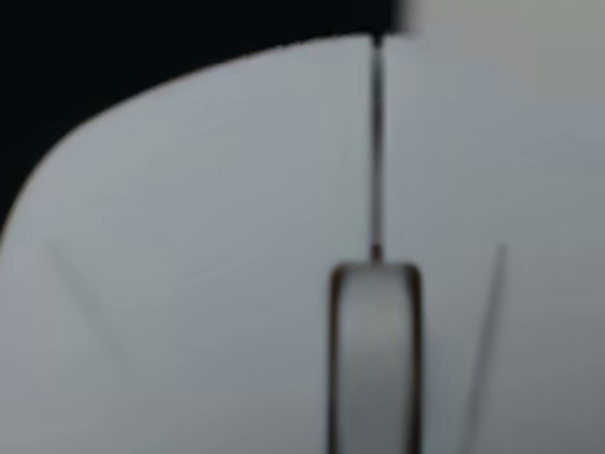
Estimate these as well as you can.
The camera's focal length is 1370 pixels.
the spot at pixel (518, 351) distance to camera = 10 centimeters.
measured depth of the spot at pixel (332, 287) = 10 centimeters.
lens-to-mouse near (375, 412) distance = 10 centimeters.
